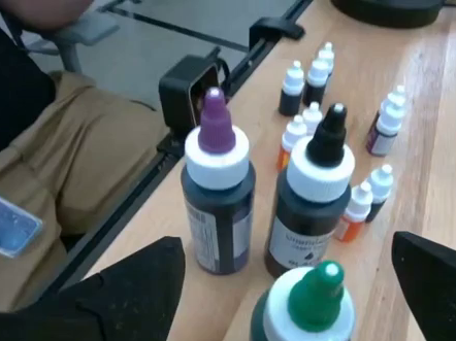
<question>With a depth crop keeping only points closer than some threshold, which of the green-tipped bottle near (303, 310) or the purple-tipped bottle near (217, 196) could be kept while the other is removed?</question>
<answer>the green-tipped bottle</answer>
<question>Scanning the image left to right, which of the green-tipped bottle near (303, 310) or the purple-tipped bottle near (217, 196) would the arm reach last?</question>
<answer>the green-tipped bottle</answer>
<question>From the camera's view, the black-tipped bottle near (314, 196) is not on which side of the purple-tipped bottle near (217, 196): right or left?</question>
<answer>left</answer>
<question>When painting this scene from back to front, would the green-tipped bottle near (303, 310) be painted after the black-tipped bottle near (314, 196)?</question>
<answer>yes</answer>
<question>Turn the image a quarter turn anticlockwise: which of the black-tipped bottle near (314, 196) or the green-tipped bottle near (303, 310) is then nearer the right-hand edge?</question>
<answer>the green-tipped bottle</answer>
